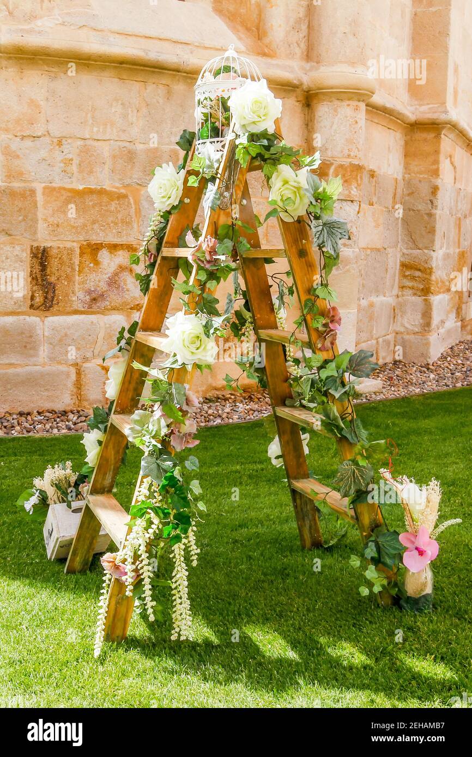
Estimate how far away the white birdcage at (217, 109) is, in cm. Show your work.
Opposite edges: (246, 58), (196, 152)
True span ≈ 34.5 cm
Apparent span = √((246 − 196)² + (152 − 58)²) = 106 px
Focal length ≈ 750 px
Depth = focal length × true span ÷ apparent span = 750 × 34.5 ÷ 106 = 244.1 cm
